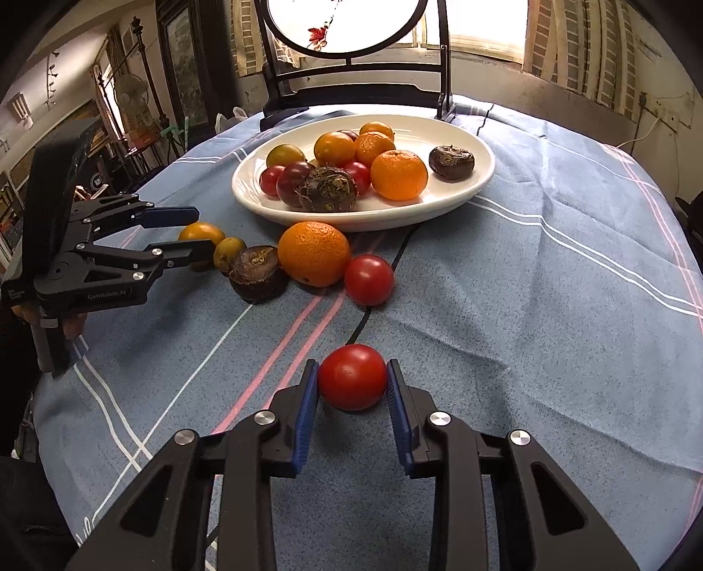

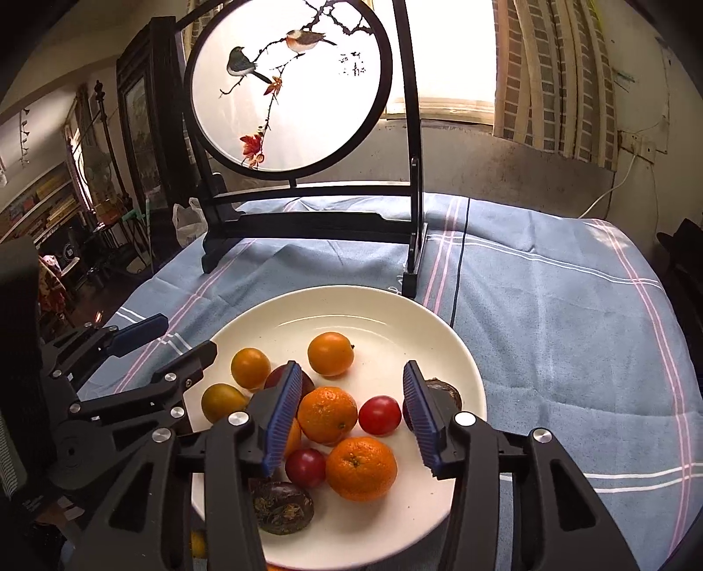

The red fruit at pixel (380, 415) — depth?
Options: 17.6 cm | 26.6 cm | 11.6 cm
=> 17.6 cm
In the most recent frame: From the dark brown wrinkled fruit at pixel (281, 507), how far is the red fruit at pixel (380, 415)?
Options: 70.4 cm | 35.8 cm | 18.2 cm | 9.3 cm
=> 9.3 cm
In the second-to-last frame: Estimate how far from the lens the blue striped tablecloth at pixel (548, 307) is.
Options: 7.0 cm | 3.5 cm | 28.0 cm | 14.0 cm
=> 14.0 cm
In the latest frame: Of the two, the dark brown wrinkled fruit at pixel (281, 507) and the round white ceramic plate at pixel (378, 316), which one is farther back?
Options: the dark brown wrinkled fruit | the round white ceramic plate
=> the round white ceramic plate
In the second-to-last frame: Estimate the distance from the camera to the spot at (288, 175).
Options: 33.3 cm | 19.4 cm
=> 19.4 cm
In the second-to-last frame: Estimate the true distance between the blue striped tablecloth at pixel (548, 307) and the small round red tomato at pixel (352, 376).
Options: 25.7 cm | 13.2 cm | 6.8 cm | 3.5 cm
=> 13.2 cm
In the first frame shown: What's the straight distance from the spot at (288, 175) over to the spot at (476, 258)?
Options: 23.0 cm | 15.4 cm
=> 15.4 cm
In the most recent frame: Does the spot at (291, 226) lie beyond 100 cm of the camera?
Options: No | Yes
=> No
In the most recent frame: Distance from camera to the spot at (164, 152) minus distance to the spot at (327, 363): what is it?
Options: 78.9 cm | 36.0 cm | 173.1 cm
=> 78.9 cm
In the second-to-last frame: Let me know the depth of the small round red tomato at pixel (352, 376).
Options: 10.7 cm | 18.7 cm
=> 10.7 cm
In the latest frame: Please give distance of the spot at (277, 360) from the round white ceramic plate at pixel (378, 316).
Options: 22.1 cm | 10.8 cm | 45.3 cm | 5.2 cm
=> 10.8 cm
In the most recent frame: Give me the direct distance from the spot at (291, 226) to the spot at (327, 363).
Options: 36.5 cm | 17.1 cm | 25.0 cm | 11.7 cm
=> 25.0 cm
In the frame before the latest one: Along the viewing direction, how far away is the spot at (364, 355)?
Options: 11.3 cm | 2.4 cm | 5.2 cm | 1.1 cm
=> 11.3 cm
